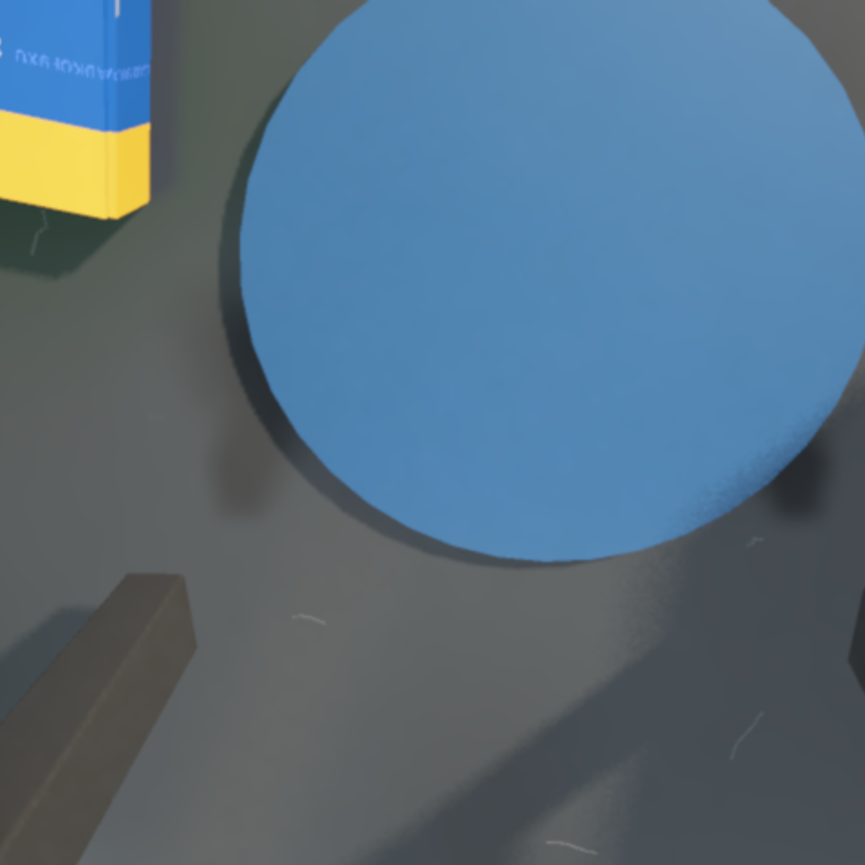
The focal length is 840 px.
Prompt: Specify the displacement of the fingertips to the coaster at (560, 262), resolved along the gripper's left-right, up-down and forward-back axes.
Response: In the tool frame, the coaster is offset from the fingertips by 0.5 cm right, 5.0 cm up and 1.3 cm forward.

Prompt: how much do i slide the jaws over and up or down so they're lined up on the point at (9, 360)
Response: The planar move that aligns the end effector with the point at (9, 360) is 7.7 cm left and 3.4 cm up.

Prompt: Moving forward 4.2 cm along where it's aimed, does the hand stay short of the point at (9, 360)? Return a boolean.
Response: False

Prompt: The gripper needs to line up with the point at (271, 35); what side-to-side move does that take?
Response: The off-center distance of the point at (271, 35) from the gripper centerline is 3.2 cm left.

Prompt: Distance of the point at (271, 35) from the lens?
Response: In camera coordinates, the point at (271, 35) has a depth of 10.6 cm.

